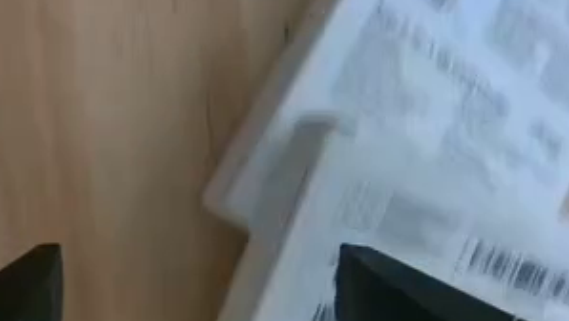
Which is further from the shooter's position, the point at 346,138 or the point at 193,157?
the point at 193,157

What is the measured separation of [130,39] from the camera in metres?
0.14

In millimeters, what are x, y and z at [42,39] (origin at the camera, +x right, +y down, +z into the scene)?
(-54, -27, 132)

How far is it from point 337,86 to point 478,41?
1.59 inches

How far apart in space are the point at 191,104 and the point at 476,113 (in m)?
0.07

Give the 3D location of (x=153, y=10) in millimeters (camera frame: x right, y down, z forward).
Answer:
(-31, -36, 145)

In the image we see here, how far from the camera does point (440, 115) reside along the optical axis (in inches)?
6.14

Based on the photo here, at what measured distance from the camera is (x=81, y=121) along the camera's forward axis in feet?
0.44

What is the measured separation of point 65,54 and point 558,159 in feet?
0.41

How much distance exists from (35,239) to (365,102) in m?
0.08

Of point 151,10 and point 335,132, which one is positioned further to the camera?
point 151,10

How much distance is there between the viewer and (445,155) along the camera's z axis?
0.514 feet

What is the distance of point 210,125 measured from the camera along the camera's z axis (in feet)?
0.49

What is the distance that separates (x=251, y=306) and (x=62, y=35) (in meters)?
0.07

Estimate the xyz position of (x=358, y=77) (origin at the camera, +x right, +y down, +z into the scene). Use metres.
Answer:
(0.016, -0.019, 0.146)

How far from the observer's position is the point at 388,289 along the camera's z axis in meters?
0.09

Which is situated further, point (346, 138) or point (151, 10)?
point (151, 10)

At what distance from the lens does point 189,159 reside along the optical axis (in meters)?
0.15

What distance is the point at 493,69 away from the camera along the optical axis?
0.16 metres

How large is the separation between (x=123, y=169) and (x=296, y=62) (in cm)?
4.6

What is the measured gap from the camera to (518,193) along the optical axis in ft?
0.55
